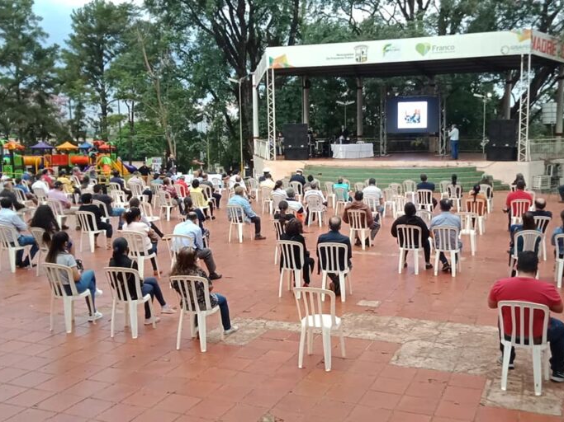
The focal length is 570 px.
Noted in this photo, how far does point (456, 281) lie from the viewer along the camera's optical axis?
746 centimetres

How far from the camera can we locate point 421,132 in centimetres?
2404

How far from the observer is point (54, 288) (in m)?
5.77

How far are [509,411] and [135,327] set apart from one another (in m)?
3.48

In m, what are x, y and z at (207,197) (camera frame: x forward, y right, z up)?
(14.16, -1.82, 0.34)

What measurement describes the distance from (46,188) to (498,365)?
42.0 ft

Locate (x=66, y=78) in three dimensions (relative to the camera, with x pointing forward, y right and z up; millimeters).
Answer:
(41631, -15297, 9446)

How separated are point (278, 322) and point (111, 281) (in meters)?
1.70

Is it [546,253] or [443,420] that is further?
[546,253]

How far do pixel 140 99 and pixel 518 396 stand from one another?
28.6 meters

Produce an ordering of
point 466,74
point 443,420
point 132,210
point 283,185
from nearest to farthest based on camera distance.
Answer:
point 443,420
point 132,210
point 283,185
point 466,74

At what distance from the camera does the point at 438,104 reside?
23.7 meters

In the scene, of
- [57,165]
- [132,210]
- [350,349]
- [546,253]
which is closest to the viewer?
[350,349]

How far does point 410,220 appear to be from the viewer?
781 cm

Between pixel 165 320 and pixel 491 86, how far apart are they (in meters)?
28.2

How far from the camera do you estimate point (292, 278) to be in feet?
24.0

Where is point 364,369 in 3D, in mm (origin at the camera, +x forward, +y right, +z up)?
(4585, 674, -1295)

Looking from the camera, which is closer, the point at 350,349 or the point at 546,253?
the point at 350,349

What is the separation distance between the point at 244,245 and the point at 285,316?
15.2 ft

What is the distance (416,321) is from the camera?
19.0ft

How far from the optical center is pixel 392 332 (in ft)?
18.0

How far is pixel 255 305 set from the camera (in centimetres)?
662

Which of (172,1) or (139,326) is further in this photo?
(172,1)
